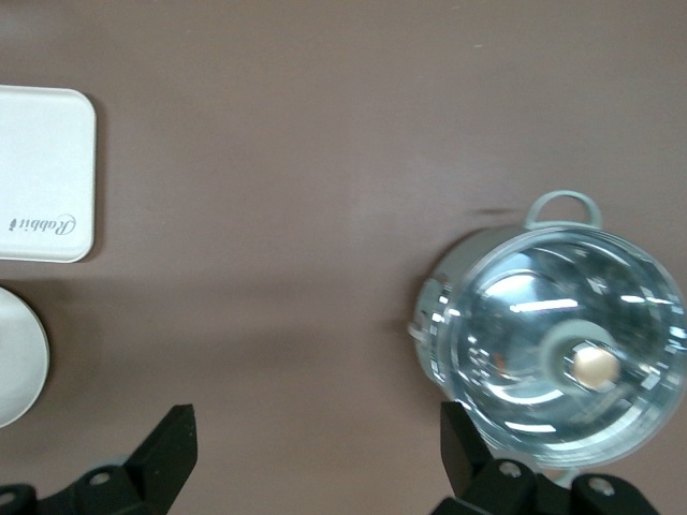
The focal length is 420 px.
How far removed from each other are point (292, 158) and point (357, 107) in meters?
0.104

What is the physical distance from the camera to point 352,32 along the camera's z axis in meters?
0.519

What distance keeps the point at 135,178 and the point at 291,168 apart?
0.203m

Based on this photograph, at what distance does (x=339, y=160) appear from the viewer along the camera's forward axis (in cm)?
52.9

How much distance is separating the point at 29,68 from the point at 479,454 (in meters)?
0.673

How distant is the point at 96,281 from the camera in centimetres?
54.4

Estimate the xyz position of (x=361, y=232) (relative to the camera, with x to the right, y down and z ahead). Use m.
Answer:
(0.019, -0.035, 0.534)

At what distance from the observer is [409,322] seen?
21.26 inches

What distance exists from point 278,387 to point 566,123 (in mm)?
502

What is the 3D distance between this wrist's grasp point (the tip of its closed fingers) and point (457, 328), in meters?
0.284

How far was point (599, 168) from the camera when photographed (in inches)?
20.64

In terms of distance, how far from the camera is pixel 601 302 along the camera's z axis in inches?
18.55

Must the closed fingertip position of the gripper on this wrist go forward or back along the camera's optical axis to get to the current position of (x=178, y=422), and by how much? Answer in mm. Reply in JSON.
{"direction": "back", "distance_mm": 30}

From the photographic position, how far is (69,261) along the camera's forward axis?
53.5 centimetres

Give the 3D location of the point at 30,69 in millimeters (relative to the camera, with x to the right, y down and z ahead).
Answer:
(-403, -243, 526)

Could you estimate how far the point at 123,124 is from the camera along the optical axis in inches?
20.88

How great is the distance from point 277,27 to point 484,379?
502mm

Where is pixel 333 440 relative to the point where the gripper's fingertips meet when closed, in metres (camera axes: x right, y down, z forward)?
(-0.006, 0.182, 0.388)

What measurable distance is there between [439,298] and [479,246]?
2.87 inches

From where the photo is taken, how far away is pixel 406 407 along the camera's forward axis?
1.796ft

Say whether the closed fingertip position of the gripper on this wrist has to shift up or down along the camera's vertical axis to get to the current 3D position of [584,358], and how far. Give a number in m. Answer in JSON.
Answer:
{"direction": "down", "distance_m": 0.026}

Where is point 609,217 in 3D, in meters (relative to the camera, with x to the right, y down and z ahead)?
(0.337, -0.054, 0.528)

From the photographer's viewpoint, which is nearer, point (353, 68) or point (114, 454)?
point (353, 68)
